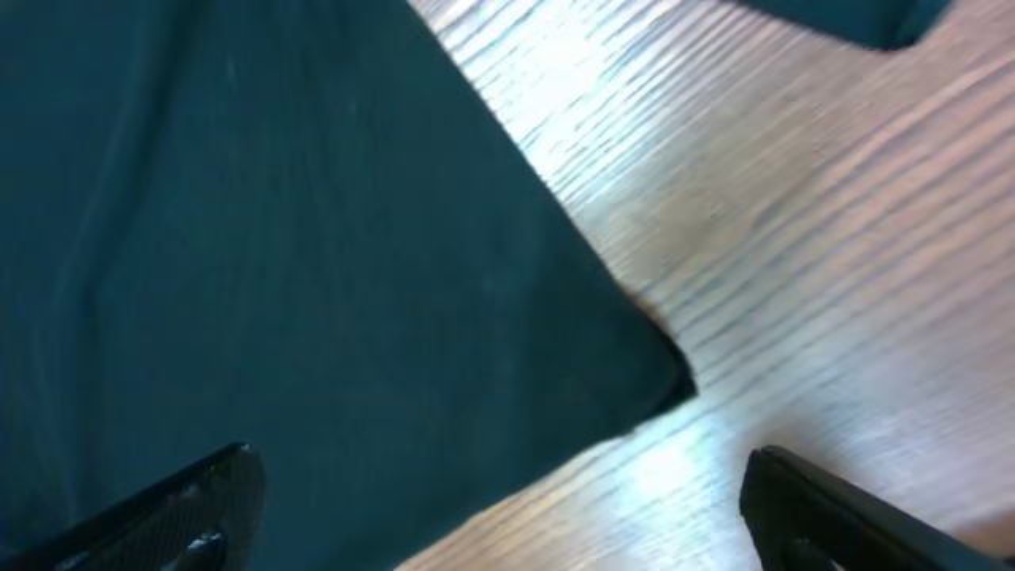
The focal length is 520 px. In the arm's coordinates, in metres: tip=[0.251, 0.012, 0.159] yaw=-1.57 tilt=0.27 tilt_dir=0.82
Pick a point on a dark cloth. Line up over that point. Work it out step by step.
Dark cloth: at (308, 284)
Going straight down, the gripper lands at: (572, 273)
Gap right in the image: about -0.148 m
Gap up in the image: about -0.015 m
Image right, in the arm's axes = (cos(yaw), sin(yaw)) = (cos(-1.57), sin(-1.57)) = (0.001, -1.000)
Image up, in the arm's axes = (-sin(yaw), cos(yaw)) = (1.000, 0.001)
Move = gap right * image right + gap up * image up = -0.148 * (0.001, -1.000) + (-0.015) * (1.000, 0.001) = (-0.015, 0.148) m
Target = tip + move = (0.251, 0.012) + (-0.015, 0.148) = (0.236, 0.160) m
Distance to move = sqrt((-0.015)^2 + 0.148^2) = 0.149 m
Lined up already (within 0.02 m)? 0.149 >= 0.02, so no
